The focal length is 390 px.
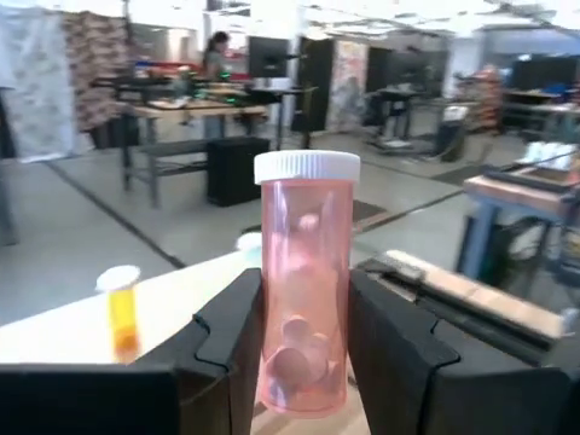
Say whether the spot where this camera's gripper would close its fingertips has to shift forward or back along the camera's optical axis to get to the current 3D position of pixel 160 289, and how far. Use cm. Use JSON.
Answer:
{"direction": "forward", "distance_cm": 27.5}

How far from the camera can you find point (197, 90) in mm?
3294

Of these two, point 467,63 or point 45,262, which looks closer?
point 45,262

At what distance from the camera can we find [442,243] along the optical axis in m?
2.962

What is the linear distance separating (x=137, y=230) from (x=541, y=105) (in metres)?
5.106

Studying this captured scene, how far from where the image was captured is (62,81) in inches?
149.42

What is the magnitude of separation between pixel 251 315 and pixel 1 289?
2485 millimetres

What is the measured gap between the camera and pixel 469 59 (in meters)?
5.403

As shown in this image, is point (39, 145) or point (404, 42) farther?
point (404, 42)

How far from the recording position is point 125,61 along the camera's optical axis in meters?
4.044

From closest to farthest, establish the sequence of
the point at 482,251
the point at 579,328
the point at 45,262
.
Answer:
1. the point at 579,328
2. the point at 482,251
3. the point at 45,262

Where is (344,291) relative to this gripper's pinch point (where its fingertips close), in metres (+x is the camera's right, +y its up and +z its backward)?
(0.008, 0.002, 0.013)

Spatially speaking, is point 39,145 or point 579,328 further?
point 39,145

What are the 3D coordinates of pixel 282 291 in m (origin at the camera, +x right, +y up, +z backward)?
(-0.002, -0.018, -0.094)

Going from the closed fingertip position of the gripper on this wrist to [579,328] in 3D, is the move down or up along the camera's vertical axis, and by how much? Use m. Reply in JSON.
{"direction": "down", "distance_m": 0.141}

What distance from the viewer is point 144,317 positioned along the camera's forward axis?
13.53 inches

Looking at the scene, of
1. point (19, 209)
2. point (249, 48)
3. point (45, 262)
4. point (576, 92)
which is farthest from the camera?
point (576, 92)

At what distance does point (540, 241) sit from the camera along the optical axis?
238.6 centimetres

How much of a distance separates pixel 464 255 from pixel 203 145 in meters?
2.131

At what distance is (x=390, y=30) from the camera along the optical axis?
17.502 feet

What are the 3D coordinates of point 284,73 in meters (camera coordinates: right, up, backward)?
(-0.057, 1.406, -3.816)

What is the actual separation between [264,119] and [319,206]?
388.6cm

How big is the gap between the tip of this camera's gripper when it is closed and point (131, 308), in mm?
227

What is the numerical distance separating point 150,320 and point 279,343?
0.909 ft

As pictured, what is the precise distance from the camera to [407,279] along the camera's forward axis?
2.352 feet

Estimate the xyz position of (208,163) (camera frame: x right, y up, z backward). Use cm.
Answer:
(-69.0, 45.3, -327.6)

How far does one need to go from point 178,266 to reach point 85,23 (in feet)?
9.662
